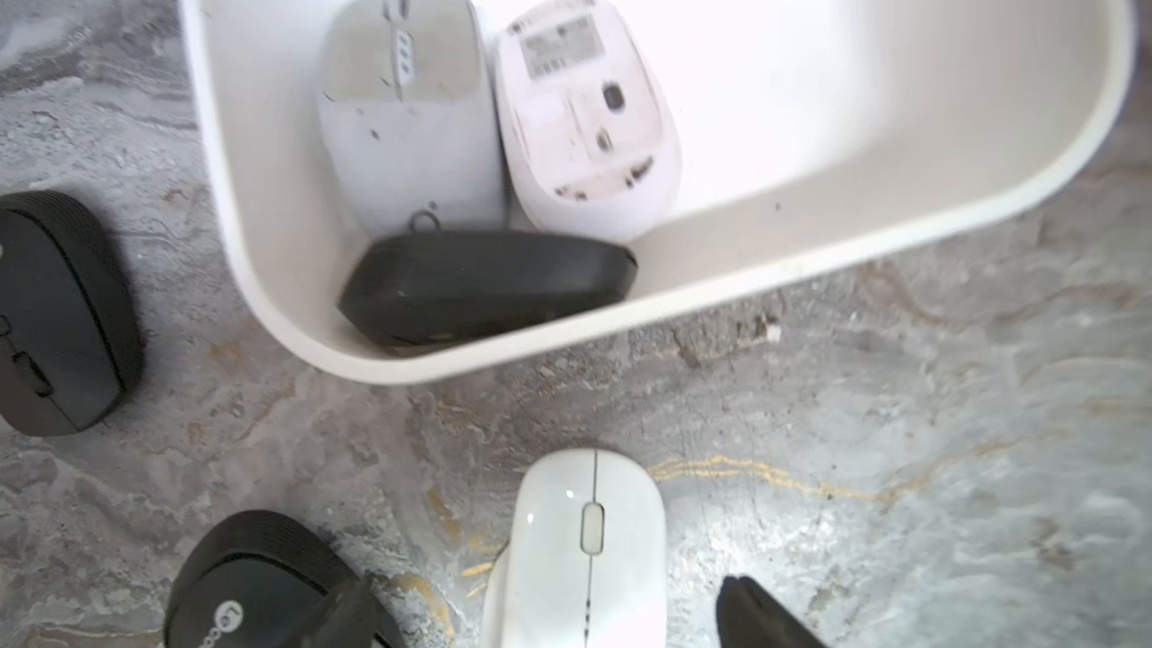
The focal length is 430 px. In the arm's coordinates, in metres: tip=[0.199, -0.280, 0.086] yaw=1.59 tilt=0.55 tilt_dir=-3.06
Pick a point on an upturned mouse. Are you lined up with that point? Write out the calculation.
Upturned mouse: at (585, 117)
Going straight down, the gripper lands at: (551, 522)
Gap right in the picture: about 0.013 m
Gap up in the picture: about 0.130 m
Picture right, in the arm's axes = (cos(yaw), sin(yaw)) = (cos(1.59), sin(1.59)) = (-0.019, 1.000)
Picture up, in the arm's axes = (-sin(yaw), cos(yaw)) = (-1.000, -0.019)
Move = gap right * picture right + gap up * picture up = 0.013 * (-0.019, 1.000) + 0.130 * (-1.000, -0.019) = (-0.130, 0.011) m
Target = tip + move = (0.199, -0.280) + (-0.130, 0.011) = (0.069, -0.269) m
Distance to move = sqrt((-0.130)^2 + 0.011^2) = 0.130 m
Lined up (within 0.02 m)? 0.130 >= 0.02, so no
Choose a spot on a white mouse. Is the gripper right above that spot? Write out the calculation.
White mouse: at (582, 582)
Going straight down, the gripper lands at: (551, 522)
Gap right in the picture: about 0.011 m
Gap up in the picture: about -0.018 m
Picture right, in the arm's axes = (cos(yaw), sin(yaw)) = (cos(1.59), sin(1.59)) = (-0.019, 1.000)
Picture up, in the arm's axes = (-sin(yaw), cos(yaw)) = (-1.000, -0.019)
Move = gap right * picture right + gap up * picture up = 0.011 * (-0.019, 1.000) + (-0.018) * (-1.000, -0.019) = (0.018, 0.011) m
Target = tip + move = (0.199, -0.280) + (0.018, 0.011) = (0.217, -0.269) m
Distance to move = sqrt(0.018^2 + 0.011^2) = 0.021 m
Lined up (within 0.02 m)? 0.021 >= 0.02, so no
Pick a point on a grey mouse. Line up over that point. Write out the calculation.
Grey mouse: at (403, 97)
Going straight down, the gripper lands at: (551, 522)
Gap right in the picture: about -0.047 m
Gap up in the picture: about 0.135 m
Picture right, in the arm's axes = (cos(yaw), sin(yaw)) = (cos(1.59), sin(1.59)) = (-0.019, 1.000)
Picture up, in the arm's axes = (-sin(yaw), cos(yaw)) = (-1.000, -0.019)
Move = gap right * picture right + gap up * picture up = -0.047 * (-0.019, 1.000) + 0.135 * (-1.000, -0.019) = (-0.134, -0.050) m
Target = tip + move = (0.199, -0.280) + (-0.134, -0.050) = (0.065, -0.330) m
Distance to move = sqrt((-0.134)^2 + (-0.050)^2) = 0.143 m
Lined up before moving (within 0.02 m)? 0.143 >= 0.02, so no
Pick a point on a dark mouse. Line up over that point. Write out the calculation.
Dark mouse: at (487, 282)
Going straight down, the gripper lands at: (551, 522)
Gap right in the picture: about -0.017 m
Gap up in the picture: about 0.071 m
Picture right, in the arm's axes = (cos(yaw), sin(yaw)) = (cos(1.59), sin(1.59)) = (-0.019, 1.000)
Picture up, in the arm's axes = (-sin(yaw), cos(yaw)) = (-1.000, -0.019)
Move = gap right * picture right + gap up * picture up = -0.017 * (-0.019, 1.000) + 0.071 * (-1.000, -0.019) = (-0.071, -0.018) m
Target = tip + move = (0.199, -0.280) + (-0.071, -0.018) = (0.128, -0.298) m
Distance to move = sqrt((-0.071)^2 + (-0.018)^2) = 0.073 m
Lined up before moving (within 0.02 m)? 0.073 >= 0.02, so no
